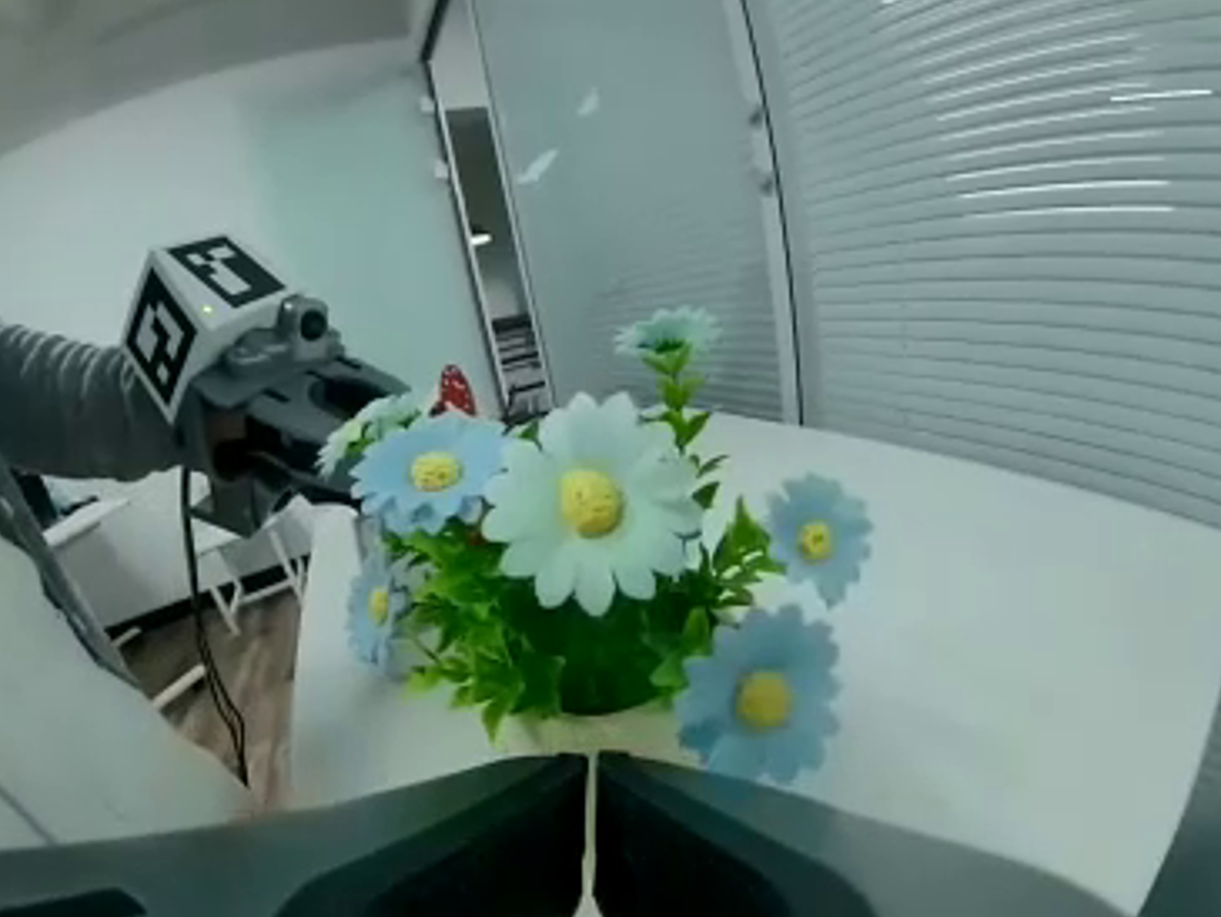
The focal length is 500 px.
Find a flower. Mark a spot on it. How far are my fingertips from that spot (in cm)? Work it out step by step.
Where the fingertips would meet: pixel (570, 748), depth ≈ 10.7 cm
Flower: pixel (590, 517), depth ≈ 8.5 cm
Ahead = object depth - fingertip depth = 8.5 - 10.7 = -2.2 cm
Right of the fingertips ≈ 0.5 cm
Down from the fingertips ≈ -5.2 cm
Total distance = √(ahead² + right² + down²) = √((-2.2)² + 0.5² + (-5.2)²) = 5.7 cm
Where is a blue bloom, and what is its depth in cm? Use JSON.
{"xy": [821, 527], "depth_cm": 13.6}
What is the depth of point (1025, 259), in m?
0.384
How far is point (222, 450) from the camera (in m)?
0.227
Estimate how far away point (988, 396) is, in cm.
47.8
